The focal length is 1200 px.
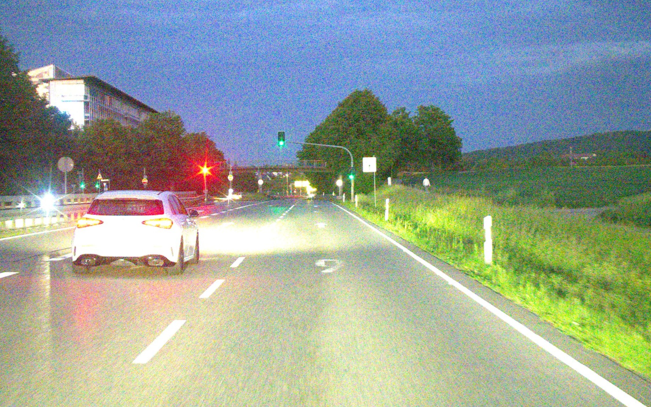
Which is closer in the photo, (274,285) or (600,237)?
(274,285)

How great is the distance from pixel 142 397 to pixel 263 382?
106 cm

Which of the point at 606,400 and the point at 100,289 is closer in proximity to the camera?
the point at 606,400

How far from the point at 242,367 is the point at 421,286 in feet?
27.7

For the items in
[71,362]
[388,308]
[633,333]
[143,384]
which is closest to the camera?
[143,384]

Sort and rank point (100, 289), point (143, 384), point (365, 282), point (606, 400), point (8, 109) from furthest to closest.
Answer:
point (8, 109) > point (365, 282) > point (100, 289) > point (143, 384) > point (606, 400)

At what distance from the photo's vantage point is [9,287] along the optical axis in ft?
57.9

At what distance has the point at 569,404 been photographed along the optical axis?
8.47m

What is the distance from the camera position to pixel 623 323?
12998mm

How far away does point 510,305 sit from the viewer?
1558 centimetres

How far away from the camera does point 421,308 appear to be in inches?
592

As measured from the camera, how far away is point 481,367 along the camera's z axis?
10.2 meters

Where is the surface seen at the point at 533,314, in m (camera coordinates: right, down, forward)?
(2.52, 1.33, 14.60)

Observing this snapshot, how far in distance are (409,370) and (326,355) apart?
3.65ft

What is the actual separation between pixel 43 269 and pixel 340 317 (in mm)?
9130

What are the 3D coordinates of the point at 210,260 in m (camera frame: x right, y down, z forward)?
(-2.29, 1.14, 24.11)

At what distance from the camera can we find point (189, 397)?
8.72 metres

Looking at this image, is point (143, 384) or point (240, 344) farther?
point (240, 344)

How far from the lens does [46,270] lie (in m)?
21.1

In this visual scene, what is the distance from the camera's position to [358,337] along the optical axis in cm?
1219

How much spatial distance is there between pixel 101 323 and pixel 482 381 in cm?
522

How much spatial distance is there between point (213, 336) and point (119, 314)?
243 centimetres

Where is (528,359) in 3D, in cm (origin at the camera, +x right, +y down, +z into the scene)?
(179, 137, 1067)
